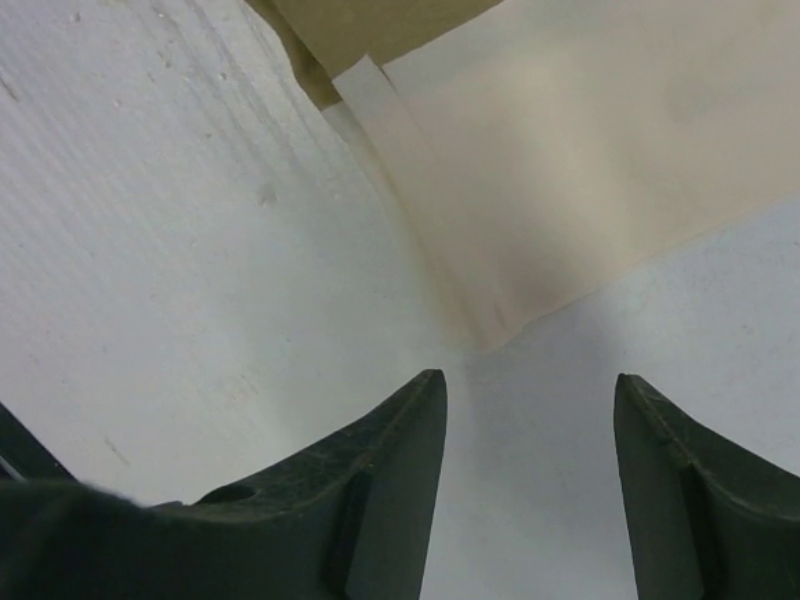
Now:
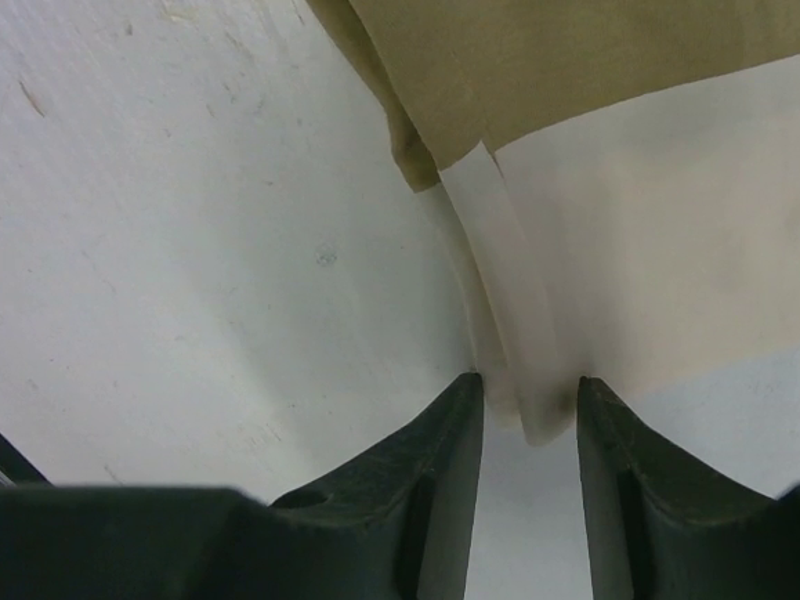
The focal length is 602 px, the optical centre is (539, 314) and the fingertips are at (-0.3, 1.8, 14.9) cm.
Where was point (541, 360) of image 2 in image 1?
[473, 273]
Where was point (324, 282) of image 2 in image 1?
[268, 222]
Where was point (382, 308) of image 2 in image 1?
[323, 241]
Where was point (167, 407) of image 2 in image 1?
[152, 368]
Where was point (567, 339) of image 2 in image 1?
[491, 247]
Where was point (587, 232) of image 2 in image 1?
[488, 137]
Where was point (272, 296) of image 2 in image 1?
[227, 242]
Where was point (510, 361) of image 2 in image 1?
[444, 273]
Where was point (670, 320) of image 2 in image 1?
[588, 217]
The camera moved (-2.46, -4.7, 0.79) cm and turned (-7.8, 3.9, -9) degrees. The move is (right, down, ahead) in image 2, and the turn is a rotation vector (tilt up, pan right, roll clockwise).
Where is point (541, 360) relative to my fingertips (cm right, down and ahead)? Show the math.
In image 1: (473, 273)
Lens distortion: small
With the camera's turn undone = (473, 273) rotated by (7.8, -3.9, 9) degrees = (444, 175)
Shift in y = 175 − 360 = -185 px
Pixels from centre = 175 − 314 = -139 px
Depth = (focal length × move down − pixels from centre × move ahead) / shift = (602 × (-4.7) − (-139) × 0.79) / (-185) = (-2829.4 − (-109.81)) / (-185) = -2719.59 / (-185) = 14.7 cm
Right of the camera = (x − centre x) × depth / focal length = (541 − 539) × 14.7 / 602 = 0.0 cm
Down from the camera = (y − centre y) × depth / focal length = (360 − 314) × 14.7 / 602 = 1.1 cm
From the fingertips = (right, down, depth) − fingertips = (0.0, 1.1, 14.7) − (-0.3, 1.8, 14.9) = (0.3, -0.7, -0.2) cm
Would closing now pinch that exact spot? yes
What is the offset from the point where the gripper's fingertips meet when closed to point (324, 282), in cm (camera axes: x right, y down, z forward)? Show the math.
In image 1: (268, 222)
Lens distortion: small
With the camera's turn undone = (268, 222) rotated by (7.8, -3.9, 9) degrees = (232, 83)
Shift in y = 83 − 282 = -199 px
Pixels from centre = 83 − 314 = -231 px
Depth = (focal length × move down − pixels from centre × move ahead) / shift = (602 × (-4.7) − (-231) × 0.79) / (-199) = (-2829.4 − (-182.49)) / (-199) = -2646.91 / (-199) = 13.3 cm
Right of the camera = (x − centre x) × depth / focal length = (324 − 539) × 13.3 / 602 = -4.8 cm
Down from the camera = (y − centre y) × depth / focal length = (282 − 314) × 13.3 / 602 = -0.7 cm
From the fingertips = (right, down, depth) − fingertips = (-4.8, -0.7, 13.3) − (-0.3, 1.8, 14.9) = (-4.5, -2.5, -1.6) cm
Would closing now pinch that exact spot? no
